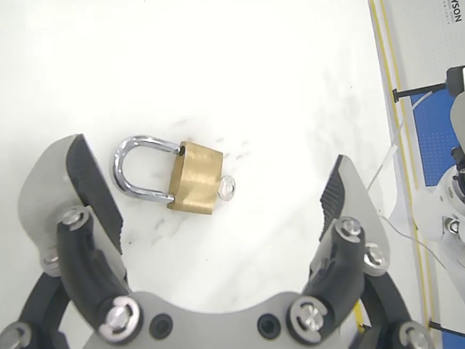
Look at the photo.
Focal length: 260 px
**Does the lock at (196, 184) surpass 2 centimeters in width? Write 1 for yes and 0 for no.**
1

